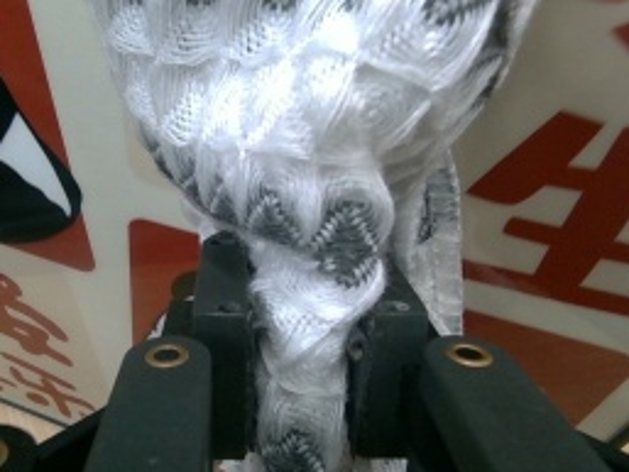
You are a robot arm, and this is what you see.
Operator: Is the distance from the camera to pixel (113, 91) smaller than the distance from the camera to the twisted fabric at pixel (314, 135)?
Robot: nope
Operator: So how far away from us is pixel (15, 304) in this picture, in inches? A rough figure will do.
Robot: 8 inches.
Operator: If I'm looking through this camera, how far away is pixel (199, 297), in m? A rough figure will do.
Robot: I'd estimate 0.08 meters.
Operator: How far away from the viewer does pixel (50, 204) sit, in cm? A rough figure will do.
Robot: Roughly 14 centimeters.
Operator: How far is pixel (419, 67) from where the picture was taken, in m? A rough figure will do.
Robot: 0.07 meters, roughly.
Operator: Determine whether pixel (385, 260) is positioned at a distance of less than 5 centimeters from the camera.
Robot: nope
